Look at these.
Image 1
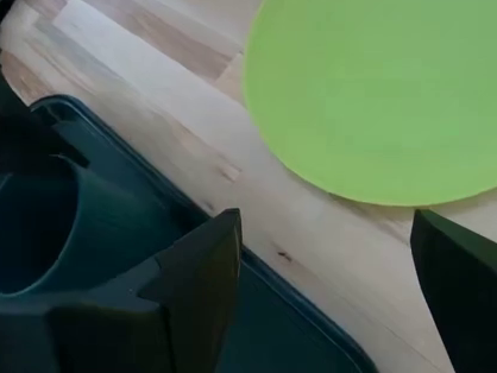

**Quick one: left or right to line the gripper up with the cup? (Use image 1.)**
left

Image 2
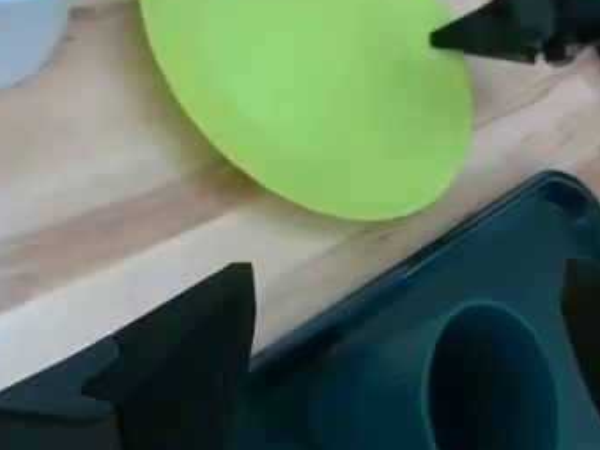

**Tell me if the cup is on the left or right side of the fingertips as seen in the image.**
right

